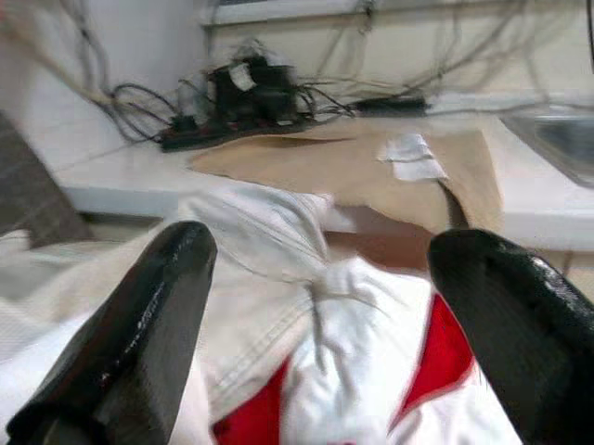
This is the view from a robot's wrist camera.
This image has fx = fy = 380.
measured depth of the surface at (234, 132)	70.6 cm.
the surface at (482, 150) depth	47.7 cm.
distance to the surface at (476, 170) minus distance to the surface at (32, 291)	13.5 cm.
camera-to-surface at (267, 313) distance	27.5 cm.
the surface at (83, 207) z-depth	47.9 cm.
